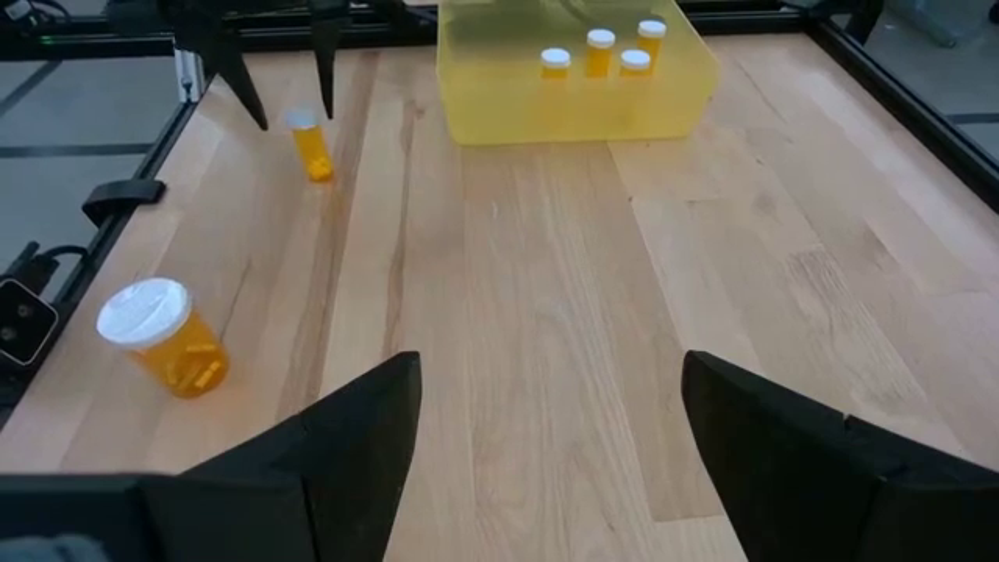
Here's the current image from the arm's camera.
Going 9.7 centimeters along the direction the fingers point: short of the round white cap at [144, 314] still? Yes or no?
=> yes
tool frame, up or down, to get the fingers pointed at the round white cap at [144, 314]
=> Shift down.
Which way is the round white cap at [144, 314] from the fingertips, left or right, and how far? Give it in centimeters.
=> From here, 20.4 centimeters left.
